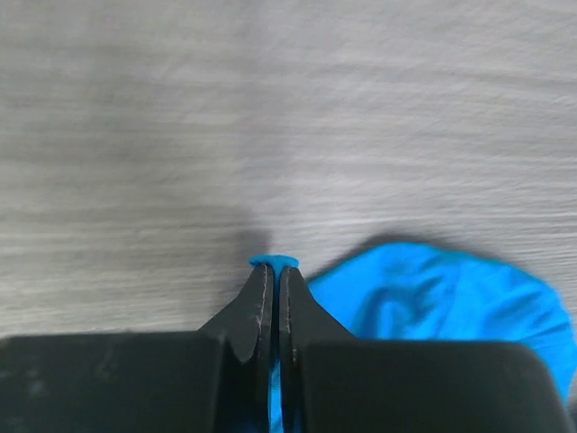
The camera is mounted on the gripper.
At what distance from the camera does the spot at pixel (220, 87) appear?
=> About 14.6 cm
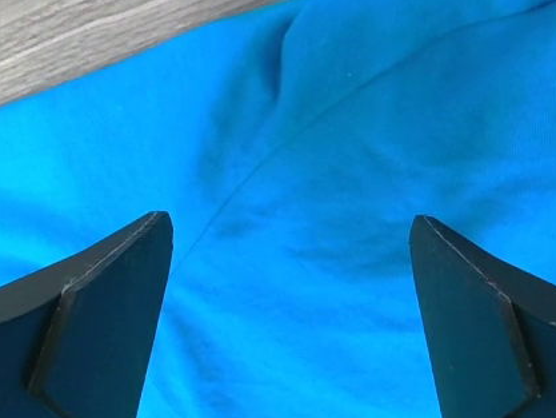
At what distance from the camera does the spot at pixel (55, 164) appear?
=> About 20.9 cm
